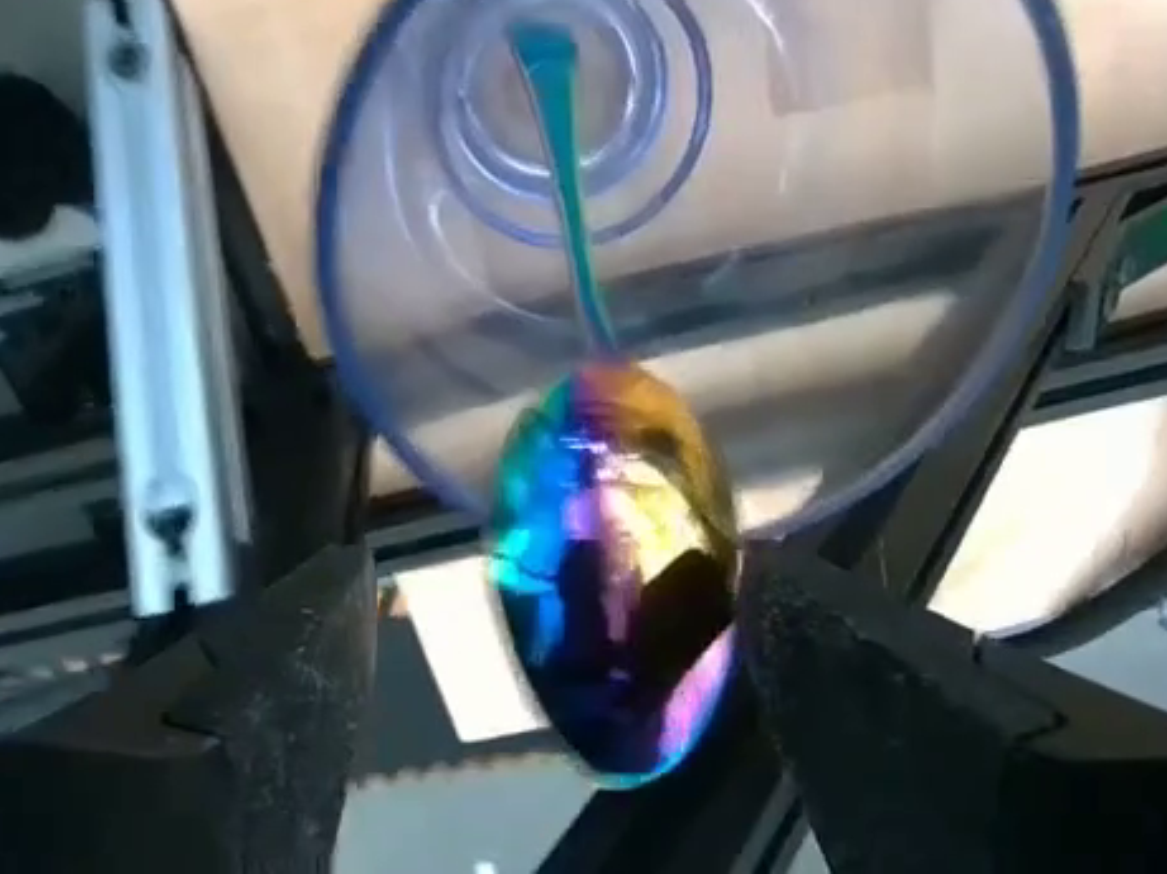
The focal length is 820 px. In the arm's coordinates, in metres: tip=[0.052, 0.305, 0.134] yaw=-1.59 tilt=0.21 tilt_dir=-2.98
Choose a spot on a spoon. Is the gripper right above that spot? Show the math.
Spoon: pixel (613, 571)
Spot straight below the gripper: (573, 563)
Gap right in the picture ≈ 0.004 m
Gap up in the picture ≈ 0.005 m
Picture right, in the arm's axes = (cos(yaw), sin(yaw)) = (cos(-1.59), sin(-1.59)) = (-0.019, -1.000)
Picture up, in the arm's axes = (-sin(yaw), cos(yaw)) = (1.000, -0.019)
Move = gap right · picture right + gap up · picture up = 0.004 · (-0.019, -1.000) + 0.005 · (1.000, -0.019) = (0.005, -0.004) m
Target = tip + move = (0.052, 0.305) + (0.005, -0.004) = (0.057, 0.301) m
Length of the move = √(0.005² + (-0.004)²) = 0.006 m
Lined up (within 0.02 m)? 0.006 < 0.02, so yes
